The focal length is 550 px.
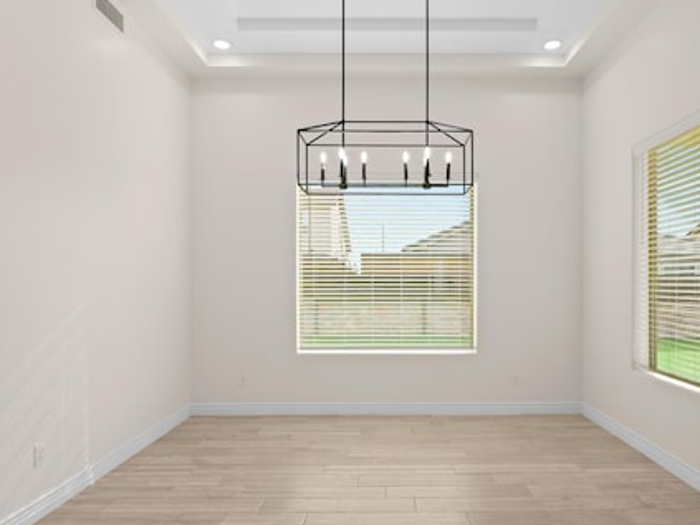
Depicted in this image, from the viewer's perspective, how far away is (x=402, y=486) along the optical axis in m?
3.31

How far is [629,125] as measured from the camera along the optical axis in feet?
13.7

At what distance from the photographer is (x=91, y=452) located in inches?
139

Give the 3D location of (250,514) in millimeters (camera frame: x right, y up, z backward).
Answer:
(-533, -1364, -2967)

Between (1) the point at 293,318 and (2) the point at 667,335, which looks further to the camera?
(1) the point at 293,318

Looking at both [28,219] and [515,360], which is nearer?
[28,219]

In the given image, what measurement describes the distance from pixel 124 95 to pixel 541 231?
3.66 m

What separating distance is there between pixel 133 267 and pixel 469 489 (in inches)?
110

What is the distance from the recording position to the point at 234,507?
307 centimetres

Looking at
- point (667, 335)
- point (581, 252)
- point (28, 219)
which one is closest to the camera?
point (28, 219)

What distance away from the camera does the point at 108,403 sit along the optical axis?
3.75 m

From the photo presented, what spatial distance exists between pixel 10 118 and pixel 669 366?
13.8 ft

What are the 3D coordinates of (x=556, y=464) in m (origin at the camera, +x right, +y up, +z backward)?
(1.42, -1.39, -3.64)

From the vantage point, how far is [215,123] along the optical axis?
5.31m

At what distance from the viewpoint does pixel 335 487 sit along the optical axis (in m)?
3.32

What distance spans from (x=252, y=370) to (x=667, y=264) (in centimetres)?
362

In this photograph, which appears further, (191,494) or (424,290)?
(424,290)

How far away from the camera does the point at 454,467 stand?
3613mm

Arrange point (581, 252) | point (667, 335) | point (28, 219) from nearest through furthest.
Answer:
1. point (28, 219)
2. point (667, 335)
3. point (581, 252)

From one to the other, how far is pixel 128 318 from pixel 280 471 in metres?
1.54

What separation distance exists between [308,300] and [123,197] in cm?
194

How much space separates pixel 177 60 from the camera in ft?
16.1

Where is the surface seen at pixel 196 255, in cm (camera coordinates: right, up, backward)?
(-143, 5, -528)
